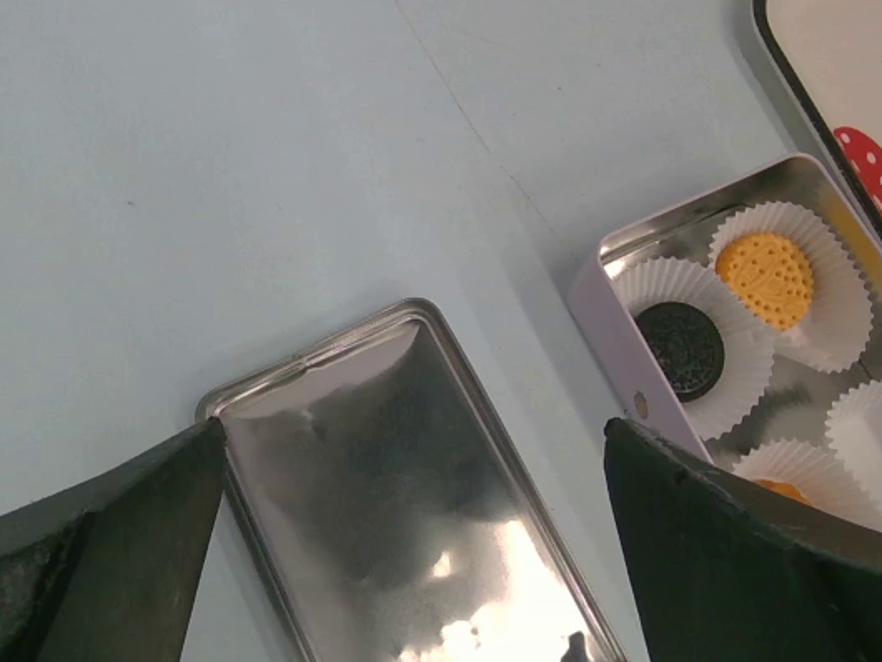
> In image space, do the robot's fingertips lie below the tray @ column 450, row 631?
Nope.
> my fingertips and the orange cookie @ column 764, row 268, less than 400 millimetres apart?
Yep.
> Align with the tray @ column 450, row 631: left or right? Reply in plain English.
Right, as far as I can tell.
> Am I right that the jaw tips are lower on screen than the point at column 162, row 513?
Nope.
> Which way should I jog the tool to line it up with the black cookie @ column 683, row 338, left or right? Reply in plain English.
Easy: right.
